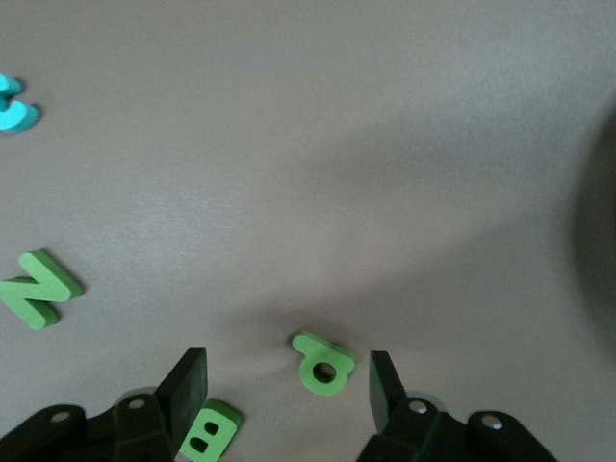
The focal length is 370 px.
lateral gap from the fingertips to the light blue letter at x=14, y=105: left: 127 mm
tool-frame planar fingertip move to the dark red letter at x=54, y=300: not in frame
